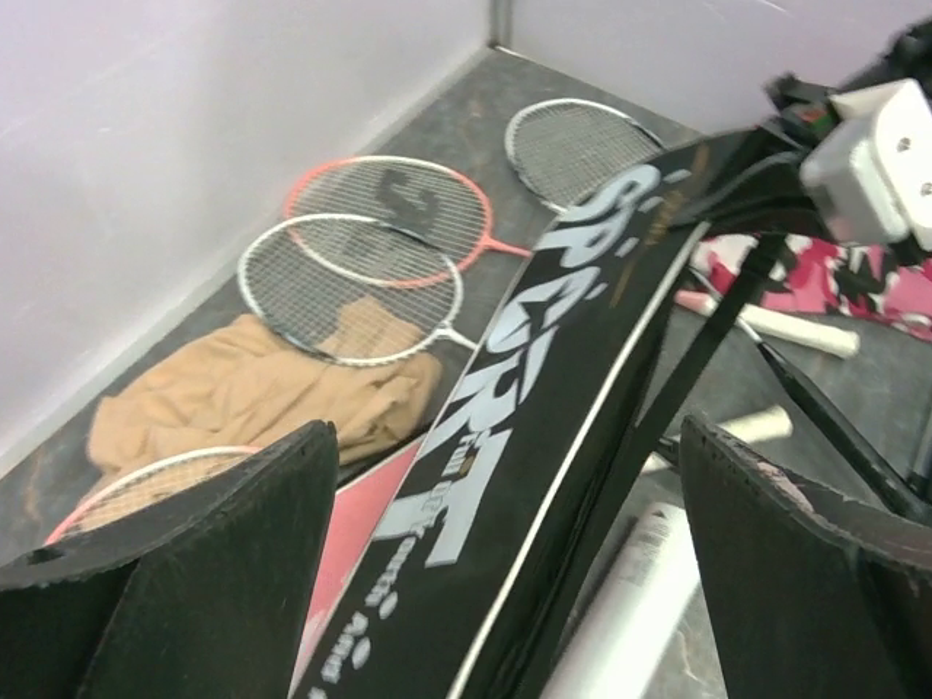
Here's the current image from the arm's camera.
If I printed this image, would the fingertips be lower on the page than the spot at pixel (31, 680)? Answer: no
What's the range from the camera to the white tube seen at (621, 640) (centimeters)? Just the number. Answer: 46.7
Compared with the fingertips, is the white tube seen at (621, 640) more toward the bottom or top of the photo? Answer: bottom
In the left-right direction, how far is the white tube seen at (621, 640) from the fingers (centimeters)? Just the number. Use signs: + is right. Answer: +8.2
